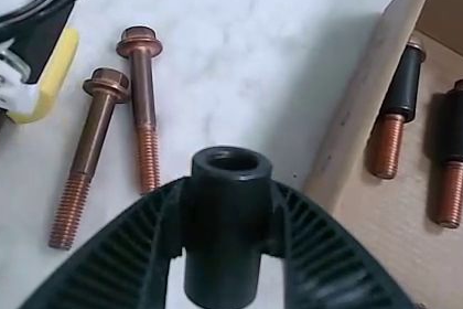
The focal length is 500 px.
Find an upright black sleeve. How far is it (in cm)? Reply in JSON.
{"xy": [229, 238], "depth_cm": 11.9}
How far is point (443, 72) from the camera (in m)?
0.268
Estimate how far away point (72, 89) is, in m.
0.220
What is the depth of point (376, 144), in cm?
24.2
